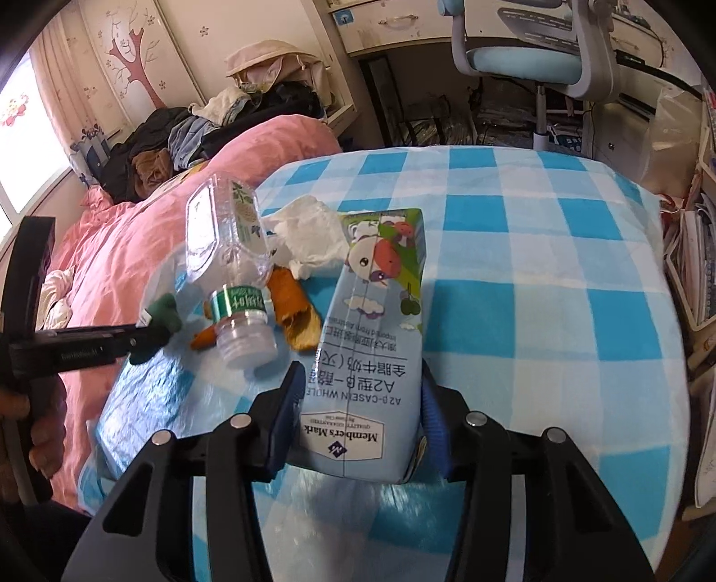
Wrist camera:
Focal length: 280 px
Checking: how far is the spot at (473, 94) from the spot at (326, 308), in cm? Use a full sentence.
In the real scene, the spot at (473, 94) and the spot at (326, 308) are separated by 130.6 cm, point to point.
Does the gap between the lens and the spot at (213, 422) exceed 30 cm? Write 1 for yes and 0 for no.
0
Which one's nearer, the spot at (410, 503) or the spot at (331, 198)? Use a full sentence.
The spot at (410, 503) and the spot at (331, 198) differ in depth, and the closer of them is the spot at (410, 503).
Where along the depth axis is the spot at (473, 94), counting from the camera, in cm? Use a full sentence.
In camera coordinates, the spot at (473, 94) has a depth of 95.0 cm.
distance the spot at (331, 198) and the spot at (410, 503)
I need it in cm. Use a full sentence.
The straight-line distance between the spot at (331, 198) and the spot at (410, 503) is 29.2 cm.
how far away is the spot at (381, 450) from the camera in this shot
I need it in cm. Use a full sentence.
Seen from the camera, the spot at (381, 450) lies at a depth of 8.3 cm.
